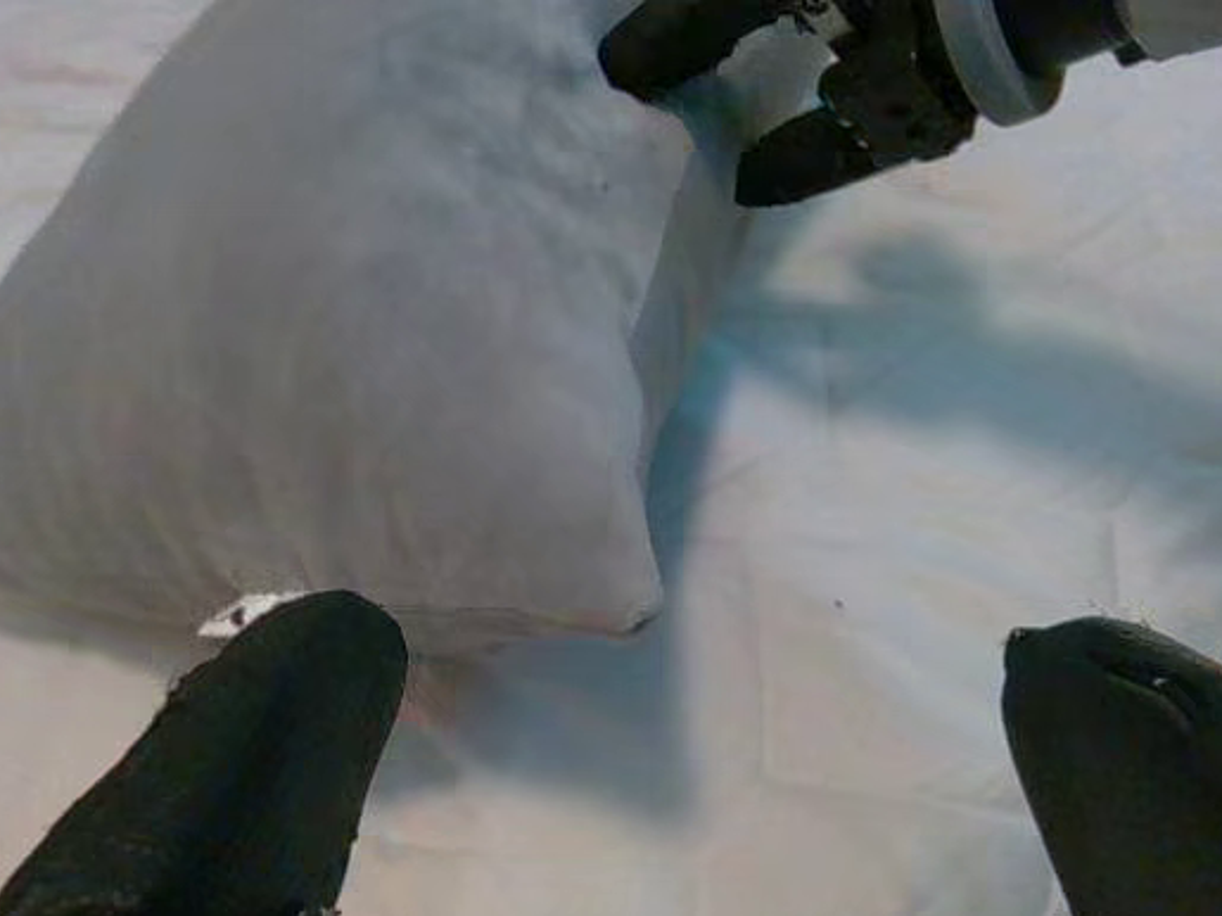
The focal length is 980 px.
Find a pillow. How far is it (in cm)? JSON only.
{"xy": [352, 319], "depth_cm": 21.1}
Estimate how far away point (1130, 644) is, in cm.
8.5
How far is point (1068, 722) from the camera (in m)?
0.089
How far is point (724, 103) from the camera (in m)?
0.294
